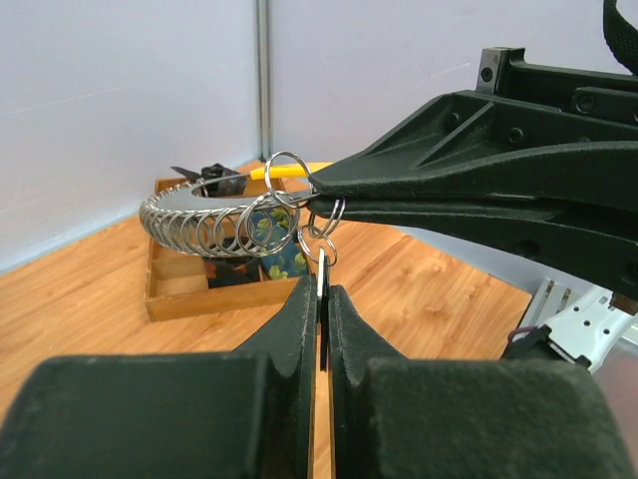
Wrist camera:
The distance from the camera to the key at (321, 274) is 136 mm.
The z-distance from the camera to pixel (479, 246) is 788 mm.
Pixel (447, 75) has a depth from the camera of 675 mm.
